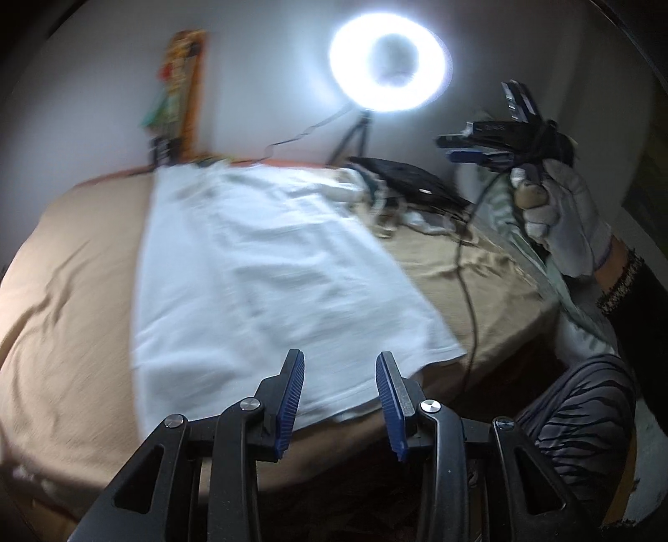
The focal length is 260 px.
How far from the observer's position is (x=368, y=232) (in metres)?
0.404

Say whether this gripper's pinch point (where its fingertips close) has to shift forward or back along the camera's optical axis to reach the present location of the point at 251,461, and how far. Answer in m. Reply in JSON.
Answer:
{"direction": "back", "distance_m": 0.077}

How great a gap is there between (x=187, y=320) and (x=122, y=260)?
5.59 inches

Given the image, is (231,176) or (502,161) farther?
(231,176)

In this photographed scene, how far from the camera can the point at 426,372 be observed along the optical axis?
229 mm

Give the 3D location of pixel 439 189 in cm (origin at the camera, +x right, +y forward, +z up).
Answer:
(24.8, 53.9, 23.3)

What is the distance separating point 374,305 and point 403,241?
188 mm

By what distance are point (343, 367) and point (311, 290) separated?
0.311 ft

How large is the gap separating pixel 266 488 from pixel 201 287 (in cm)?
19.1

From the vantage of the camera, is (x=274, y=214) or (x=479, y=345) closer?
(x=479, y=345)

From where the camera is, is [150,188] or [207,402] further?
[150,188]

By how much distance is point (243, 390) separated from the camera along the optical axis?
0.553 ft

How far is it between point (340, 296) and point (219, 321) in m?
0.131

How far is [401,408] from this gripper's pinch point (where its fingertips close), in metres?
0.062

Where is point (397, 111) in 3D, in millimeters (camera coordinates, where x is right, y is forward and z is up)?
(195, 644, 547)

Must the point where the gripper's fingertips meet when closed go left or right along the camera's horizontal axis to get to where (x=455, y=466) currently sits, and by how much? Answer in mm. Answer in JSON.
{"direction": "right", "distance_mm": 29}

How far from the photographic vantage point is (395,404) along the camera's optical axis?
0.075 m

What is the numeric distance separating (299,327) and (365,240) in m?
0.191

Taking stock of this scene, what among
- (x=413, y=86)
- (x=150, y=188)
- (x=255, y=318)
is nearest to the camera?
(x=255, y=318)

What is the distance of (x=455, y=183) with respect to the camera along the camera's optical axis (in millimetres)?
877

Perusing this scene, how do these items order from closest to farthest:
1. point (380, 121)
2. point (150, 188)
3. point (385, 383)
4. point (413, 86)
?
point (385, 383) → point (150, 188) → point (413, 86) → point (380, 121)

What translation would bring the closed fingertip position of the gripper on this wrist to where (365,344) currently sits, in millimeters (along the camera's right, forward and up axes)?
(29, 109, -20)

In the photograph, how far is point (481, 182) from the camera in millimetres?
787

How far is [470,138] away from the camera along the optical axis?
255mm

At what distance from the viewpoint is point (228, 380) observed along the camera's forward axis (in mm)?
171

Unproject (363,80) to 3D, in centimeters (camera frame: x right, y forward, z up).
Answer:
(7.0, 47.8, 51.2)

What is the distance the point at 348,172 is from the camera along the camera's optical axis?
0.545 metres
